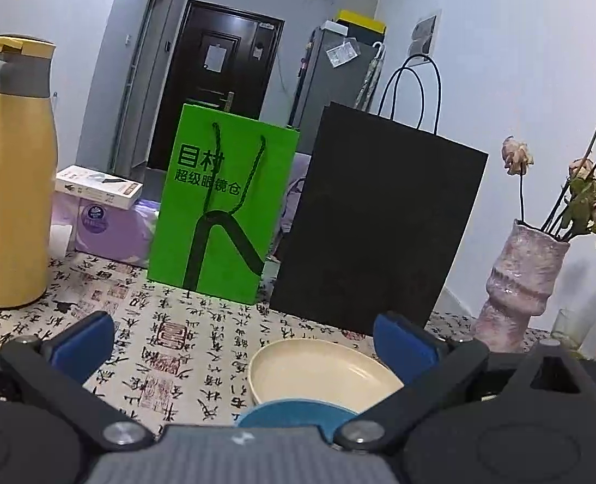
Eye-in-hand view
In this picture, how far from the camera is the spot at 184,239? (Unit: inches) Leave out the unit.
23.5
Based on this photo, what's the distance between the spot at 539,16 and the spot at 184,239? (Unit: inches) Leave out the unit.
59.7
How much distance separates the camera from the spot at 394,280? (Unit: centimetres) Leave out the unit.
62.8
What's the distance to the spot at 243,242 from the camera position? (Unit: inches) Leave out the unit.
23.9
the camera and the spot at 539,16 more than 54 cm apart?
Yes.
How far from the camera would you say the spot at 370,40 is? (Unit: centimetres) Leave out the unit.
301.6
